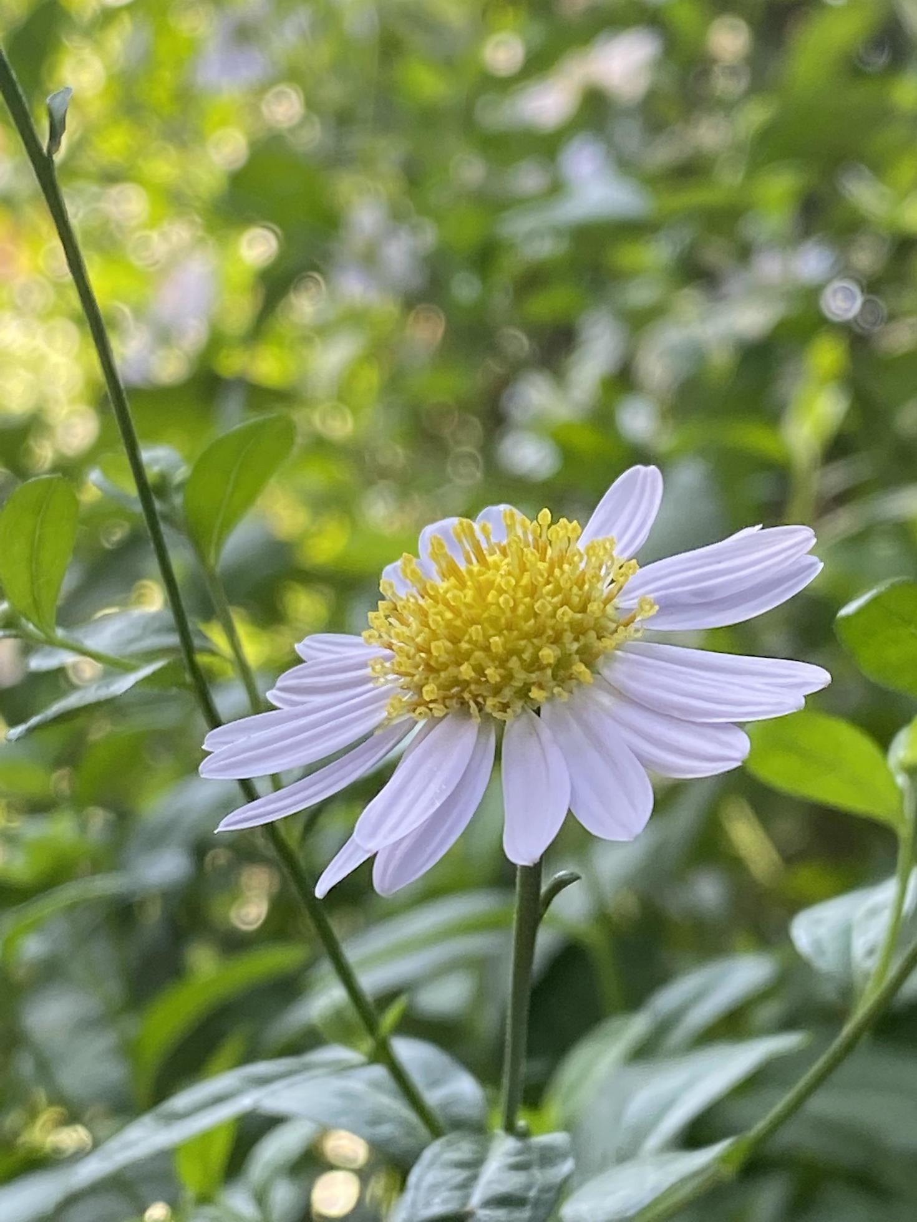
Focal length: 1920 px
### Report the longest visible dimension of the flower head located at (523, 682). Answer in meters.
0.031 meters

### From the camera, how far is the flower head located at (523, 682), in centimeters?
9.4 centimeters

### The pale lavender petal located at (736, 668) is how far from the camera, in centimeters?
8.9 centimeters

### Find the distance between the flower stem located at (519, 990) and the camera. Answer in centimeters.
8.8 centimeters

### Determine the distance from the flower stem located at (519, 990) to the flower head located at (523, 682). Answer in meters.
0.015 meters

